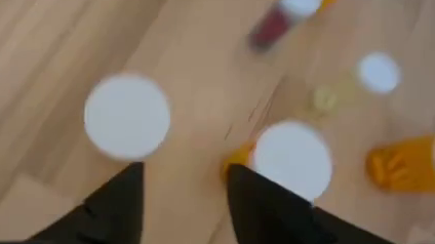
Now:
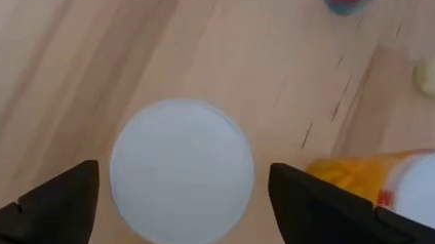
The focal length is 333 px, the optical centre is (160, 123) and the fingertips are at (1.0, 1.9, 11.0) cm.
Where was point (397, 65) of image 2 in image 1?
[296, 88]
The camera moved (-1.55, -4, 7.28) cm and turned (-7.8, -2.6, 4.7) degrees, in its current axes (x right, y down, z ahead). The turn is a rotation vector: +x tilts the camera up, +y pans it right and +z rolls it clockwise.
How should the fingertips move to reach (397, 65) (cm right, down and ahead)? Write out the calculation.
In image 1: (296, 88)
Lens distortion: small
Corrected for the turn = (296, 88) rotated by (7.8, 2.6, -4.7) degrees = (312, 28)
Disparity in x = 312 − 397 = -85 px
Pixels from centre = 312 − 160 = 152 px
Depth = (focal length × move right − pixels from centre × move ahead) / disparity = (333 × (-1.55) − 152 × 7.28) / (-85) = (-516.15 − 1106.56) / (-85) = -1622.71 / (-85) = 19.1 cm
Right of the camera ≈ 13.8 cm
Down from the camera ≈ -3.4 cm
From the fingertips = (right, down, depth) − fingertips = (13.8, -3.4, 19.1) − (1.0, 1.9, 11.0) = (12.8, -5.3, 8.1) cm
Between the fingers? no
